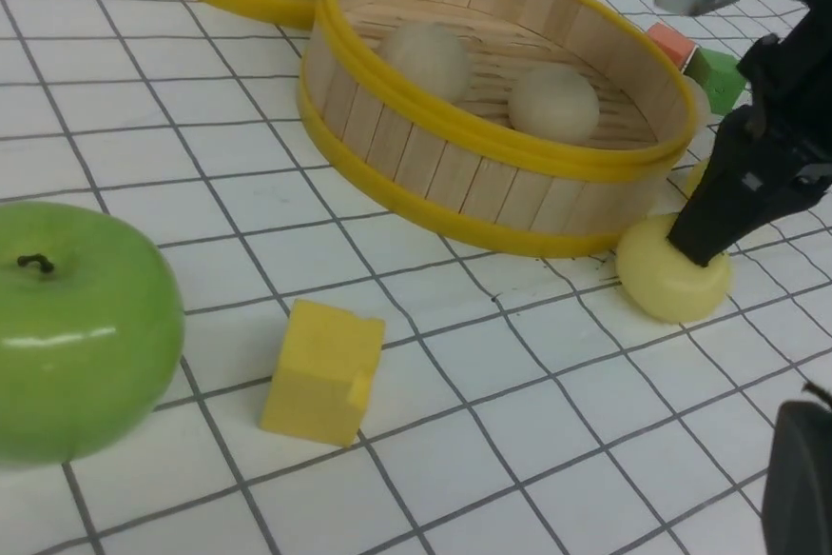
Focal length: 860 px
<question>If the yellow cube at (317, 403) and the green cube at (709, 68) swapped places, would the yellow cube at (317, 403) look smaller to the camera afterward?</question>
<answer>yes</answer>
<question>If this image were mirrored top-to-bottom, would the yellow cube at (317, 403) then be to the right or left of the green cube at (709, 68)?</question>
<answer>left</answer>
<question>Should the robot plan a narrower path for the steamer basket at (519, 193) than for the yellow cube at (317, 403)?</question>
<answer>no</answer>
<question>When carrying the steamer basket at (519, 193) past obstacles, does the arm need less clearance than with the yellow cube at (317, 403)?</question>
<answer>no</answer>
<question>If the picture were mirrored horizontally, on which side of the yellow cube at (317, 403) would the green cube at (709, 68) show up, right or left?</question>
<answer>left</answer>
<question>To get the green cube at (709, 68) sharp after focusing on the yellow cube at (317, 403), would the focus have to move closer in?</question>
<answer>no</answer>
